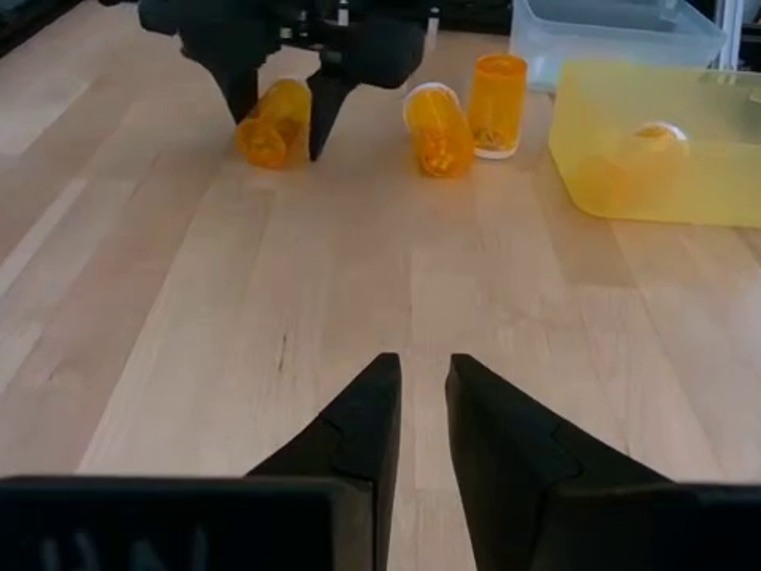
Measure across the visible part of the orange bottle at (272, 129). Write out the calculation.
Real size ≈ 6.6 cm
Edges: (267, 168), (279, 80)
Size in the image = √((279 - 267)² + (168 - 80)²) = 89 px
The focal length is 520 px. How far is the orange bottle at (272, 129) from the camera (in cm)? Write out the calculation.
Distance from the camera = focal length · real size / size in the image = 520 · 6.6 / 89 = 38.6 cm
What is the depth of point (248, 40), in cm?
32.4
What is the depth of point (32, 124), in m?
0.400
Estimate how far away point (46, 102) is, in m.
0.426
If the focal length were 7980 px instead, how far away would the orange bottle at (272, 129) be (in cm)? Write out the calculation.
Distance from the camera = focal length · real size / size in the image = 7980 · 6.6 / 89 = 591.8 cm
